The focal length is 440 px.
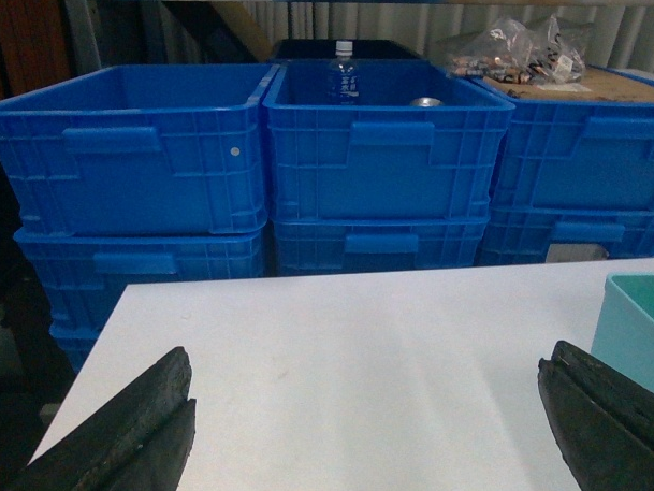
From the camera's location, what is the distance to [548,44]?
77.6 cm

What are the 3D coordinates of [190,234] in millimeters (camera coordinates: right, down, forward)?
(-175, -13, 561)

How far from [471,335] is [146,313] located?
0.374 meters

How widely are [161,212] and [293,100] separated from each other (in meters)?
0.460

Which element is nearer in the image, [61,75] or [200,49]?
[61,75]

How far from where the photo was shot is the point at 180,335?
0.480m

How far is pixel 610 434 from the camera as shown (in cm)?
8.1

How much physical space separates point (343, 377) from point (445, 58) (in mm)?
678

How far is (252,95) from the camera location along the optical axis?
0.544m

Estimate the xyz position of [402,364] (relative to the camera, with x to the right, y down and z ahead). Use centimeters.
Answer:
(7.6, 12.2, 44.0)

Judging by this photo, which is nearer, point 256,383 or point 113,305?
point 256,383

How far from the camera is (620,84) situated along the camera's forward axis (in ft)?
2.536

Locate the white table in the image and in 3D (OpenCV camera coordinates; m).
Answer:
(355,330), at (0.032, 0.096, 0.487)

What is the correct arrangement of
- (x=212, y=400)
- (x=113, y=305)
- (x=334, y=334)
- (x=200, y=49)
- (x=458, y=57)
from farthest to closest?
1. (x=200, y=49)
2. (x=458, y=57)
3. (x=113, y=305)
4. (x=334, y=334)
5. (x=212, y=400)

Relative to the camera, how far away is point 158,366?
0.090 metres

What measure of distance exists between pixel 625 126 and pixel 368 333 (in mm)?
444

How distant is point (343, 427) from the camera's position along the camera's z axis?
374 millimetres

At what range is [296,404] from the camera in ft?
1.295
